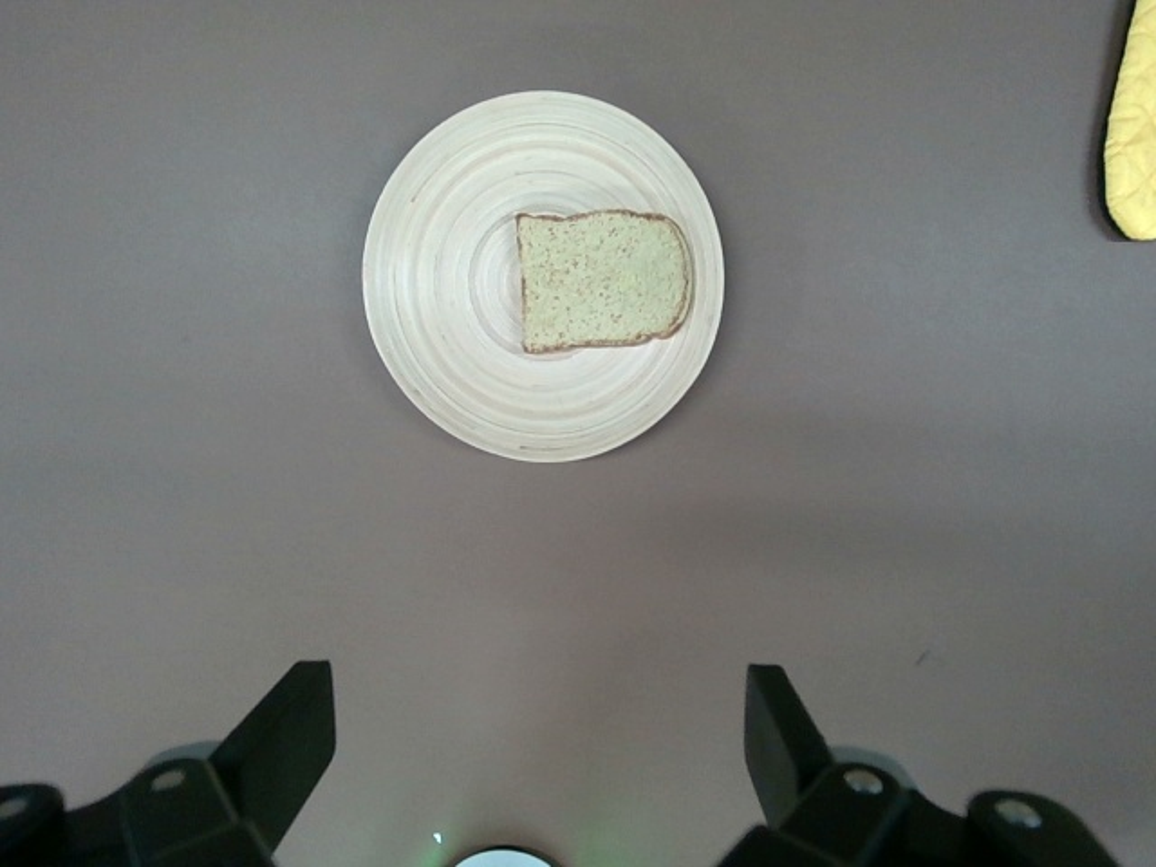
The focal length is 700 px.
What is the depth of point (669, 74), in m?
0.59
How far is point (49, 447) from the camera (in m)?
0.65
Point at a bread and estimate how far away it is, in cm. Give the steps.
Position in the image: (604, 271)
Opposite edges: (523, 284), (691, 275)
Size in pixels = √((691 - 523)² + (284 - 275)²) = 168 px
Real size ≈ 14.2 cm
Distance = focal length · real size / size in pixels = 700 · 14.2 / 168 = 59.2 cm
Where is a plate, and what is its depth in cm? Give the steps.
Position in the image: (544, 152)
Opposite edges: (543, 93), (543, 461)
Size in pixels = 461 - 93 = 368 px
Real size ≈ 30.7 cm
Distance = focal length · real size / size in pixels = 700 · 30.7 / 368 = 58.4 cm
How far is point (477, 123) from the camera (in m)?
0.57
